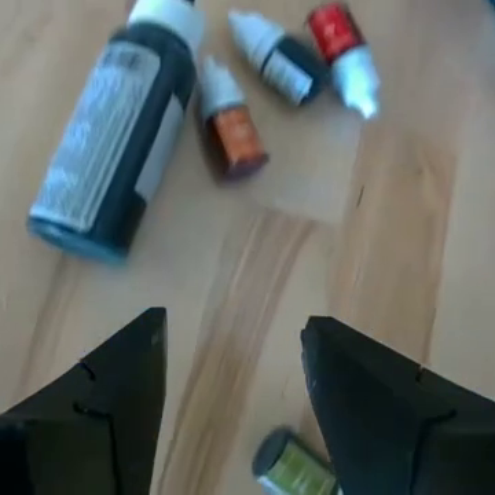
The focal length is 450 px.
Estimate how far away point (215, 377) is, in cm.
17.2
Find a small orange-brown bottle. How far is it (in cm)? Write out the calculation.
Position in the image: (239, 157)
Endpoints: (203, 69), (246, 176)
Size in the image = sqrt((246 - 203)^2 + (176 - 69)^2) = 115 px
Physical size ≈ 4.7 cm
Depth = focal length * physical size / size in the image = 450 * 4.7 / 115 = 18.4 cm
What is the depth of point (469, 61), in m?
0.221
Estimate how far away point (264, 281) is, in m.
0.183
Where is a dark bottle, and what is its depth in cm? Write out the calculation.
Position in the image: (114, 151)
Endpoints: (77, 103), (173, 147)
Size in the image = sqrt((173 - 77)^2 + (147 - 103)^2) = 106 px
Physical size ≈ 3.7 cm
Depth = focal length * physical size / size in the image = 450 * 3.7 / 106 = 15.7 cm
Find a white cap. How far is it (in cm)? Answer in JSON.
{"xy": [187, 25], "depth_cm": 16.6}
